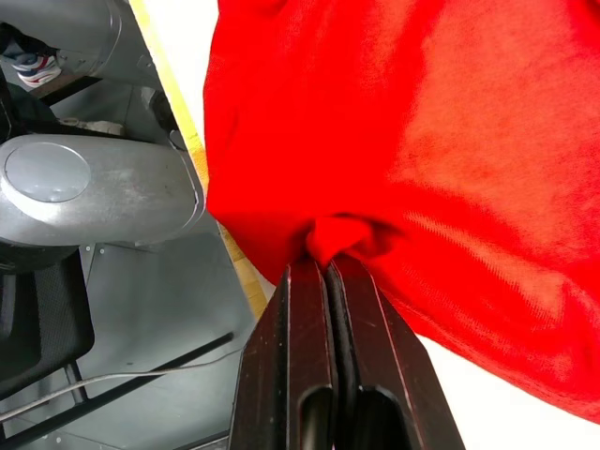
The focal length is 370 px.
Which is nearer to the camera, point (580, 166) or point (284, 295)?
point (284, 295)

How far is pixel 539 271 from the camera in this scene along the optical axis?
93 millimetres

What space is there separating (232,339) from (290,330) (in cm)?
89.6

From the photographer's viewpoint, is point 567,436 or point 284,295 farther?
point 567,436

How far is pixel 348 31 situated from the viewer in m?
0.095

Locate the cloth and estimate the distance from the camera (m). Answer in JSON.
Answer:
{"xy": [339, 234], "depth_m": 0.090}

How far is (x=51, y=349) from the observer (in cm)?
56.8

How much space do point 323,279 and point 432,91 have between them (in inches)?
2.20

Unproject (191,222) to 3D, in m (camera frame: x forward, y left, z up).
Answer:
(0.385, 0.113, -0.001)

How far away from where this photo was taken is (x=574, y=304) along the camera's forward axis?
9.2 cm

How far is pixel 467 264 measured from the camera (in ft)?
0.308

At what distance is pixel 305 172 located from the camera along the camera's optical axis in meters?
0.095

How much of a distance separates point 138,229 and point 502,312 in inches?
12.29

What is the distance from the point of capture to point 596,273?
3.64 inches

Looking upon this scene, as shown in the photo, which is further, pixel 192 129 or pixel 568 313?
pixel 192 129

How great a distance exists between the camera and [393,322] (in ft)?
0.224

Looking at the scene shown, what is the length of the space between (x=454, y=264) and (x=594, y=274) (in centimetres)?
3.6

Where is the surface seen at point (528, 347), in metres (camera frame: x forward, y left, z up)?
(0.093, -0.059, -0.032)
